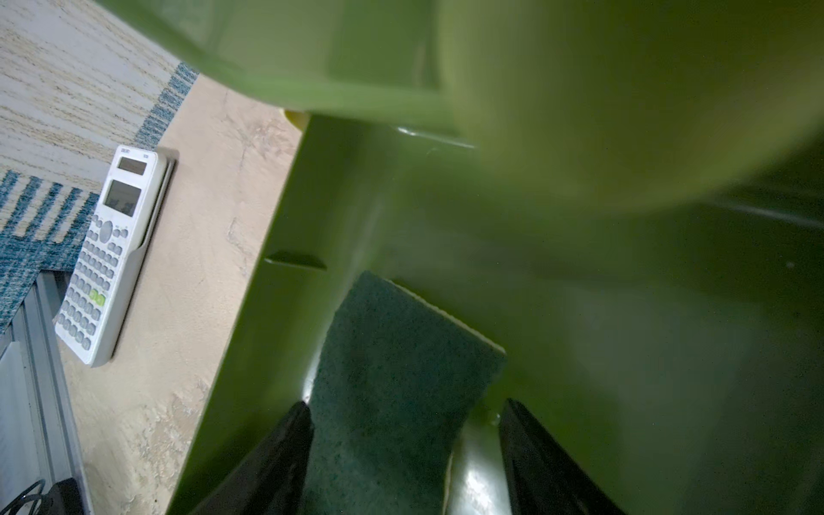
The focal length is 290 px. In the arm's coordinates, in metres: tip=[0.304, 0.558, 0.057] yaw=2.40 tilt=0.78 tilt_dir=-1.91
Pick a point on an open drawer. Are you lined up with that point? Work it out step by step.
Open drawer: pixel (263, 338)
Spot straight below the gripper: (427, 405)
Offset right in the picture ≈ -0.074 m
Offset up in the picture ≈ 0.023 m
Picture right, in the arm's axes = (cos(yaw), sin(yaw)) = (cos(2.40), sin(2.40)) = (-0.737, 0.675)
Picture up, in the arm's axes = (-sin(yaw), cos(yaw)) = (-0.675, -0.737)
Move = offset right × picture right + offset up × picture up = -0.074 × (-0.737, 0.675) + 0.023 × (-0.675, -0.737) = (0.039, -0.067) m
Goal = tip + move = (0.304, 0.558) + (0.039, -0.067) = (0.343, 0.491) m
Length of the move = √(0.039² + (-0.067)²) = 0.078 m
Lined up (within 0.02 m)? 0.078 ≥ 0.02, so no
